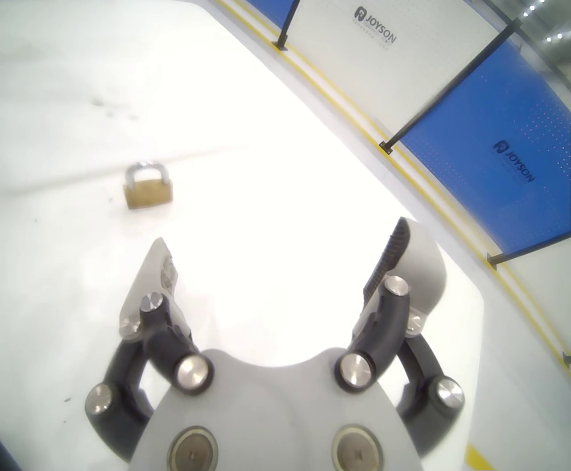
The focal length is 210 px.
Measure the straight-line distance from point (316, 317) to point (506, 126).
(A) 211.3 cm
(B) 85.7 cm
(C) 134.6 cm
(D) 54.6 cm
A
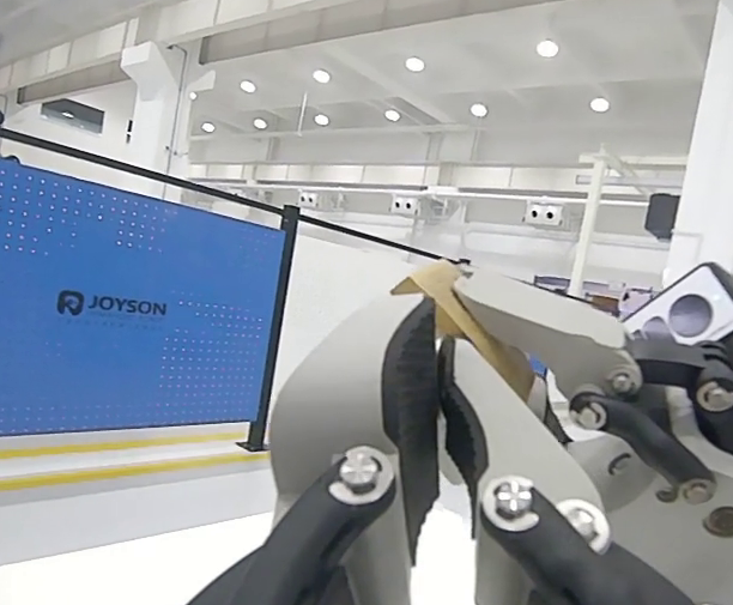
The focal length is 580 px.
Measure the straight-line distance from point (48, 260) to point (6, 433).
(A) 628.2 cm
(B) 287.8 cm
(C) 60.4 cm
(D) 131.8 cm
C
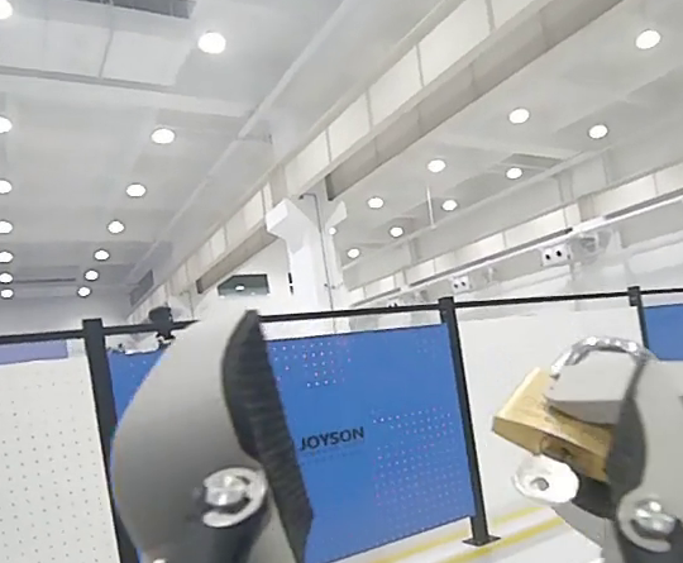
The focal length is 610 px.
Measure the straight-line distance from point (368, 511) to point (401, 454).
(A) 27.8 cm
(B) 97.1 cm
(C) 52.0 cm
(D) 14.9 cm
A
